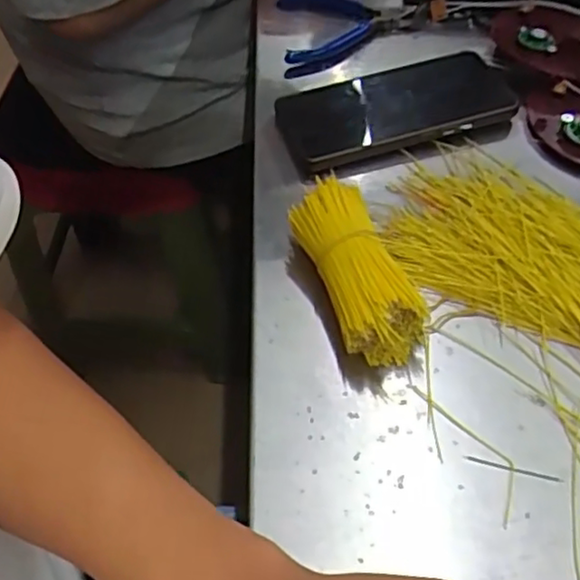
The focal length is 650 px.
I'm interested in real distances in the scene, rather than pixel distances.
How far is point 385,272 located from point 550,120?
19.9cm

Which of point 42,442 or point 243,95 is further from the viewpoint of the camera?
point 243,95

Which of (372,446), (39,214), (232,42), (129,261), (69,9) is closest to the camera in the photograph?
(372,446)

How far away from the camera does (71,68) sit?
2.418 ft

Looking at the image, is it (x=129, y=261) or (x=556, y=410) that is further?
(x=129, y=261)

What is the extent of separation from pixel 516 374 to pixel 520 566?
0.330 feet

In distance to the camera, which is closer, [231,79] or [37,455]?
[37,455]

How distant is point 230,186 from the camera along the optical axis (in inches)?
40.66

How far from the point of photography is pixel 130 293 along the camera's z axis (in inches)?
54.29

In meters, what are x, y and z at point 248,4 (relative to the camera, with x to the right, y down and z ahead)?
(-0.046, -0.314, 0.731)

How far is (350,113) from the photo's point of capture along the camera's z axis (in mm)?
484

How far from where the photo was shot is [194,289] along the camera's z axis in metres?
1.304

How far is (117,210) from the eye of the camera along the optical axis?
3.165 feet

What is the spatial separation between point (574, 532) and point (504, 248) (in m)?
0.160

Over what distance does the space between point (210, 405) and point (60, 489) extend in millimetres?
990

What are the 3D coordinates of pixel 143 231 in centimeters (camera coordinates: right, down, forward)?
(-28.2, -11.3, 127.3)

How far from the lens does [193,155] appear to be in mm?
834

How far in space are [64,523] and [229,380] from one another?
969mm

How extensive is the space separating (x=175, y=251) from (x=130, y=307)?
0.641 ft

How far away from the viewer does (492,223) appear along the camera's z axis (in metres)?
0.391

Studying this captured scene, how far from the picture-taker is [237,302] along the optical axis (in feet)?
4.157

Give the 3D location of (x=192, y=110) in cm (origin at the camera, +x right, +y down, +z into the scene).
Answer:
(-11.5, -21.0, 77.7)

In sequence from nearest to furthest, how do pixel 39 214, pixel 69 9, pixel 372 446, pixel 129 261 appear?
1. pixel 372 446
2. pixel 69 9
3. pixel 39 214
4. pixel 129 261
